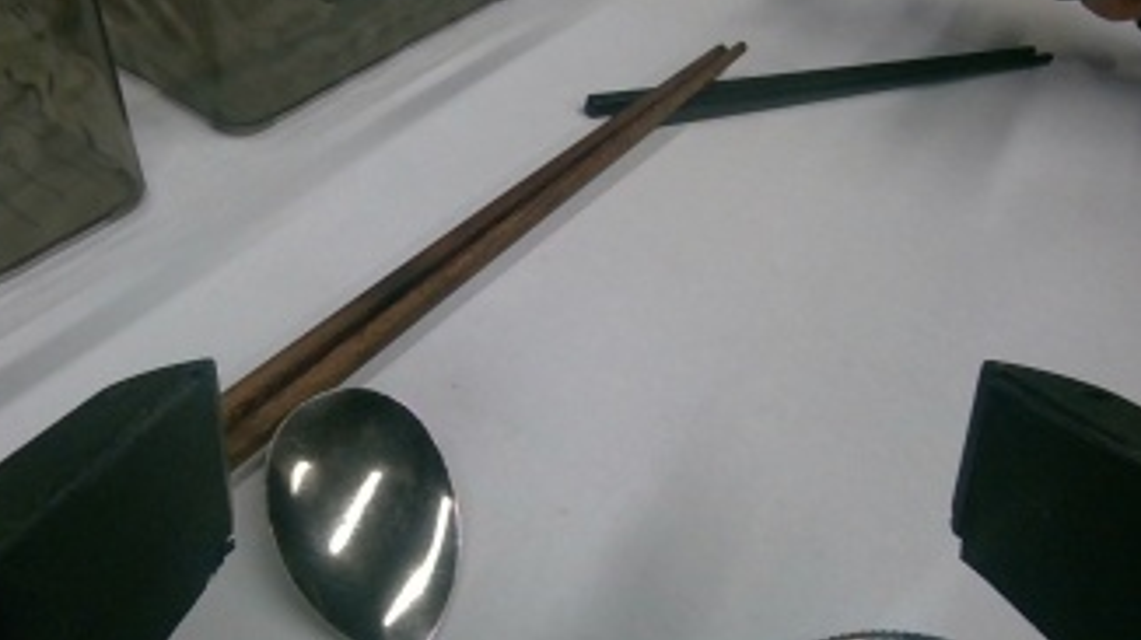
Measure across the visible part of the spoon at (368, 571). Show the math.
Actual size ≈ 3.0 cm
Endpoints: (288, 571), (456, 571)
Size in pixels = 456 - 288 = 168 px
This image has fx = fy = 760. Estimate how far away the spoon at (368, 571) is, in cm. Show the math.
Depth = focal length * actual size / size in pixels = 760 * 3.0 / 168 = 13.6 cm
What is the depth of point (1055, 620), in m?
0.075
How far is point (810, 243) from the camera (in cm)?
23.4
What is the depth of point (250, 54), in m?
0.210
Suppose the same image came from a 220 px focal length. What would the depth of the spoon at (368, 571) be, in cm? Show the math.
Depth = focal length * actual size / size in pixels = 220 * 3.0 / 168 = 3.9 cm
